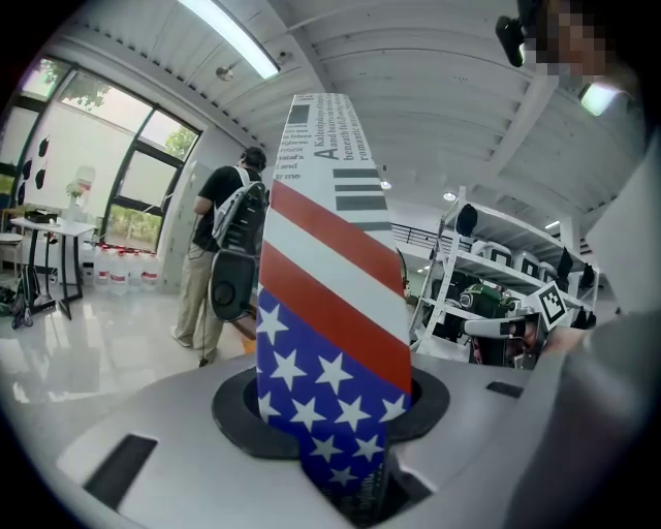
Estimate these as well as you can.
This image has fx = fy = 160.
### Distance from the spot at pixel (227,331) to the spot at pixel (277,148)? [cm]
I get 326.2 centimetres.

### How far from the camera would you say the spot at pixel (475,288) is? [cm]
I'd say 101.4 centimetres.

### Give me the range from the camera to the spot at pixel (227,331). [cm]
Somewhere near 154.7 centimetres.

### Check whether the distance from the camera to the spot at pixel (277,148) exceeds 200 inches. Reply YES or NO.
NO.

